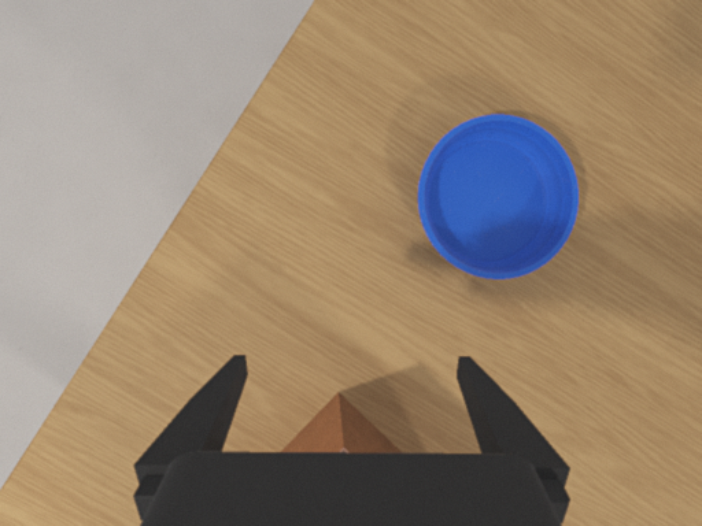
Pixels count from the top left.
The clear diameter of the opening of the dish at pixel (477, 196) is 3.7 inches.
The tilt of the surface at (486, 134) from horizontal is 61°.
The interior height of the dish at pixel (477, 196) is 0.8 inches.
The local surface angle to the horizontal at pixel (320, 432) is 90°.
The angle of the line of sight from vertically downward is 4°.
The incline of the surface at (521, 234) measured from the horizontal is 1°.
